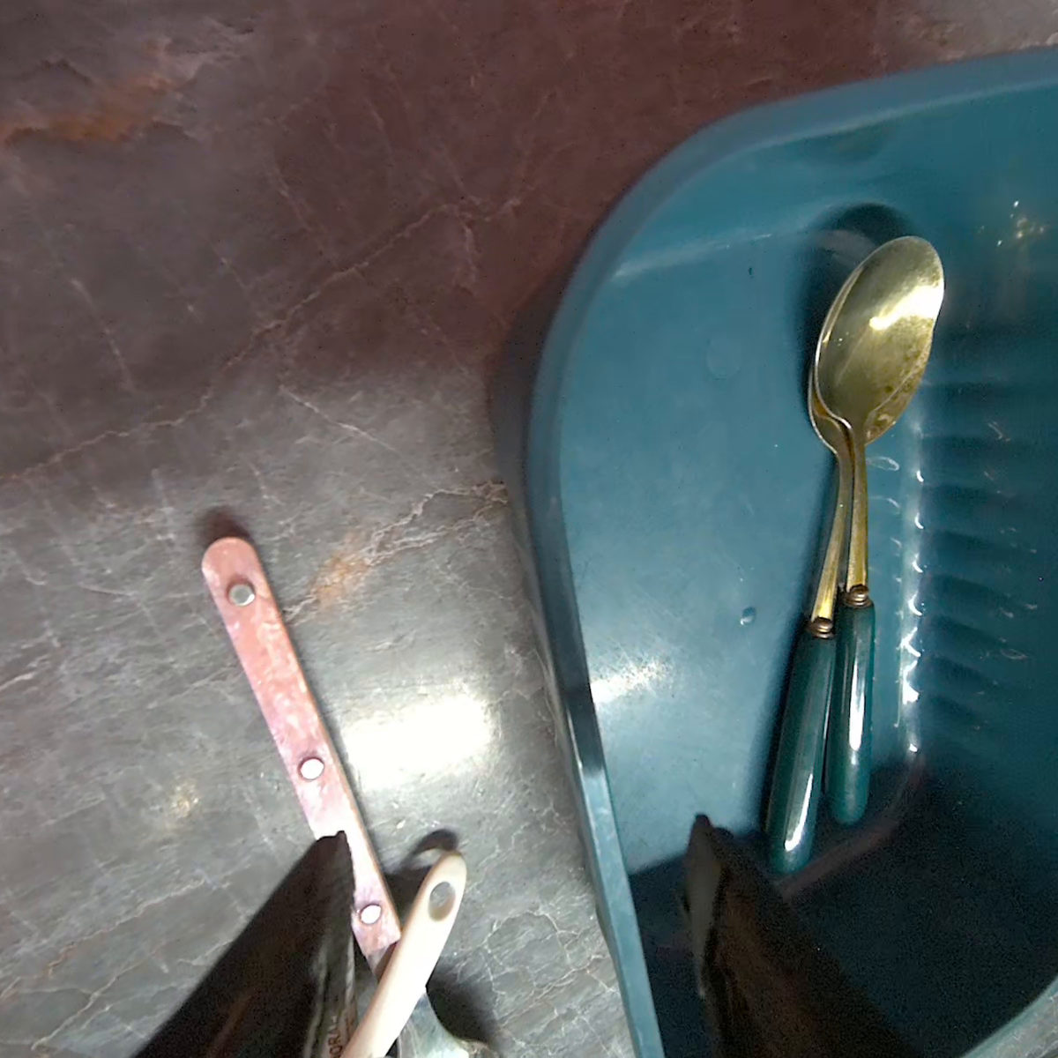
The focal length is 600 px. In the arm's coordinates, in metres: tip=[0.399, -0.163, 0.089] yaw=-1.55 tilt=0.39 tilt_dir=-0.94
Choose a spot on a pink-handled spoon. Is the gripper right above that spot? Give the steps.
Pink-handled spoon: pixel (287, 697)
Spot straight below the gripper: (437, 654)
Error right in the picture ≈ -0.038 m
Error up in the picture ≈ 0.000 m
Picture right, in the arm's axes = (cos(yaw), sin(yaw)) = (cos(-1.55), sin(-1.55)) = (0.021, -1.000)
Picture up, in the arm's axes = (-sin(yaw), cos(yaw)) = (1.000, 0.021)
Move = error right * picture right + error up * picture up = -0.038 * (0.021, -1.000) + 0.000 * (1.000, 0.021) = (-0.001, 0.038) m
New position = tip + move = (0.399, -0.163) + (-0.001, 0.038) = (0.398, -0.125) m
Length of the move = sqrt((-0.001)^2 + 0.038^2) = 0.038 m
Lined up (within 0.02 m)? 0.038 >= 0.02, so no
